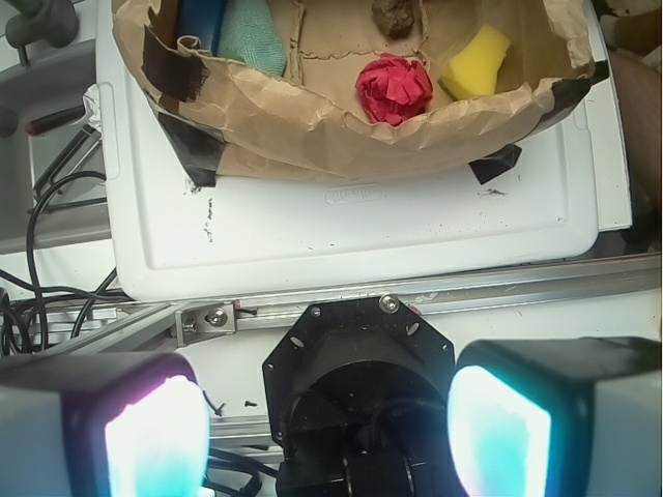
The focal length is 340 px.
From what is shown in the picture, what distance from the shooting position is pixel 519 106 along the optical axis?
154mm

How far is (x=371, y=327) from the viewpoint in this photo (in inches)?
10.60

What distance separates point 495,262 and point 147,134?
0.31 meters

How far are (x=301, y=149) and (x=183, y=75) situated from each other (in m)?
0.06

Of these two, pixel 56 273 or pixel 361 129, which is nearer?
pixel 361 129

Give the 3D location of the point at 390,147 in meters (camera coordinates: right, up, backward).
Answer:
(0.034, 0.048, -0.155)

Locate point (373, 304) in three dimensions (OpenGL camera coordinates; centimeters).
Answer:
(4.7, -4.2, -27.3)

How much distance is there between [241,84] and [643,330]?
1.245 feet

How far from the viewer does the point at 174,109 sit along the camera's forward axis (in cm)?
17.1

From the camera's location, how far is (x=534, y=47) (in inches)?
9.01

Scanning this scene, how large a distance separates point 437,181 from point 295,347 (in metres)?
0.18

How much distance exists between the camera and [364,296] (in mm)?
277

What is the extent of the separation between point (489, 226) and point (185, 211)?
25.2 centimetres

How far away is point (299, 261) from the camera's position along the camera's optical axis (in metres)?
0.28

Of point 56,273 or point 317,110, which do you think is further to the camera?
point 56,273

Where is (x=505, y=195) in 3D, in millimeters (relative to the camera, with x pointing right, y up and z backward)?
(157, 48, -276)

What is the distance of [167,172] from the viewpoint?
28.5 centimetres

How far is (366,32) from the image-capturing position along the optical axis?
274 mm

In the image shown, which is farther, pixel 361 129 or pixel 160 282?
pixel 160 282

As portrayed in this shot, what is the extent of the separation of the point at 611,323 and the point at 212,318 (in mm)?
344

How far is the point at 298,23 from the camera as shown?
0.27m
